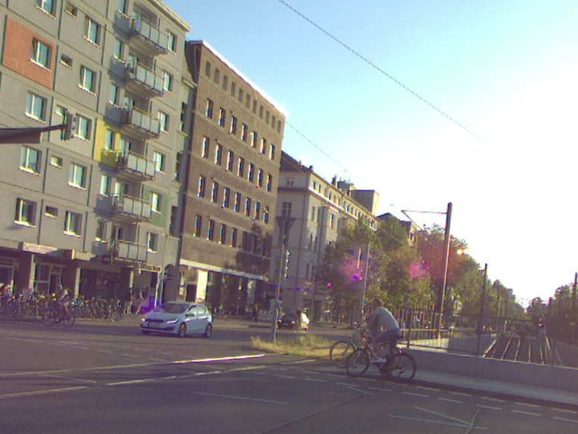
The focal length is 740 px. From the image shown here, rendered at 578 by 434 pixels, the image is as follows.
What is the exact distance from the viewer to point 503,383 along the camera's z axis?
18591mm

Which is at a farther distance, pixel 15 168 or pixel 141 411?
pixel 15 168

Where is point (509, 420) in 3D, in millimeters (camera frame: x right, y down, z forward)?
(3471, 3121, 11829)

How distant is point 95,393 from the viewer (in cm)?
926

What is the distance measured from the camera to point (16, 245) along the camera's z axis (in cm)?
3936

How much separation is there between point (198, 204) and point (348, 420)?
5166cm

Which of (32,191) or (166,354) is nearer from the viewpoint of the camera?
(166,354)

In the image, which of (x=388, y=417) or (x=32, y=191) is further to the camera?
(x=32, y=191)

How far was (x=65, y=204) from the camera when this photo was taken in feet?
142

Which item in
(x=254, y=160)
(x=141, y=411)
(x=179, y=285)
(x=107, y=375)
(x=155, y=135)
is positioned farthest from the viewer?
(x=254, y=160)

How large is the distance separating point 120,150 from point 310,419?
142 feet

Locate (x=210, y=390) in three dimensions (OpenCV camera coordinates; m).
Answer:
(-1.18, 2.48, 10.80)

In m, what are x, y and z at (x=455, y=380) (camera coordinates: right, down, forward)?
(3.81, 3.65, 17.17)

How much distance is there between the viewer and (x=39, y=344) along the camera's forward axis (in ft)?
51.2

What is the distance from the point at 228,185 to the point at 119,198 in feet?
55.9

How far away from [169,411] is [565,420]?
786 centimetres

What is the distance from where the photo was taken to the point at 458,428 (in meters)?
10.2

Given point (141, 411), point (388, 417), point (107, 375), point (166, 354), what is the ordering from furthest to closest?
1. point (166, 354)
2. point (107, 375)
3. point (388, 417)
4. point (141, 411)

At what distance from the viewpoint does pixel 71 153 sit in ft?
144

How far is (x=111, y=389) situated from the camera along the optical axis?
980 cm

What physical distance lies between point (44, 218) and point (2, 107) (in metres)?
6.51

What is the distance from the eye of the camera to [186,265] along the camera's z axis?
58.9 m

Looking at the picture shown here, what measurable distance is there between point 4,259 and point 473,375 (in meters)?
31.1
